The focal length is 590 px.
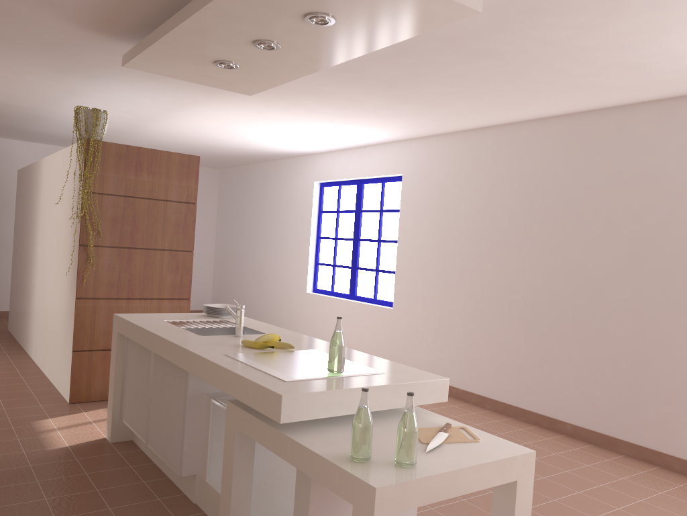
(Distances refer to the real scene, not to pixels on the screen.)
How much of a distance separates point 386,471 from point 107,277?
11.2 feet

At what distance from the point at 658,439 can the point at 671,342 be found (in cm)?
66

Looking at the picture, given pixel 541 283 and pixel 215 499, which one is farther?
pixel 541 283

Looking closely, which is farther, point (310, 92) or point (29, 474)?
point (310, 92)

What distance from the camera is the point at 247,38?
306 cm

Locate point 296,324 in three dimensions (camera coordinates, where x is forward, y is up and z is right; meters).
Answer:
(7.88, -0.88, -0.63)

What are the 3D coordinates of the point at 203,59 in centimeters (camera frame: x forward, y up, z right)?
(347, 116, -82)

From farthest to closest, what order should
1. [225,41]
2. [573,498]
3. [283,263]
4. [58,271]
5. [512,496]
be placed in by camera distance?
[283,263] > [58,271] > [573,498] > [225,41] > [512,496]

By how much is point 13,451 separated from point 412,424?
274 centimetres

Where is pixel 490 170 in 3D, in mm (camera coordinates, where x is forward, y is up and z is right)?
(5327, 778, 1319)

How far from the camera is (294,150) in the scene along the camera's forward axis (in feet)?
24.5

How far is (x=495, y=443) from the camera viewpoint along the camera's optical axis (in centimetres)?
219

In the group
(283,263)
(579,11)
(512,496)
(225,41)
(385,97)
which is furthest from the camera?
(283,263)

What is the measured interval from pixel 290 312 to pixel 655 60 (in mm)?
5580

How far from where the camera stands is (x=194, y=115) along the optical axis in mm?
5765

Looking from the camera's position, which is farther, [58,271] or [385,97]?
[58,271]

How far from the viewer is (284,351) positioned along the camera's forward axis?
2904mm

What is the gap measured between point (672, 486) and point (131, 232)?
416 cm

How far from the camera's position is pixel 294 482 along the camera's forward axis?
2.24 metres

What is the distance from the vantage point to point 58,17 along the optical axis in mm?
3349

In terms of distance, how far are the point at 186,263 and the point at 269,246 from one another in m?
3.63

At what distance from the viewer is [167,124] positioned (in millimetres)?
6354

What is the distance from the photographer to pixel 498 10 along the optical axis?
9.28ft
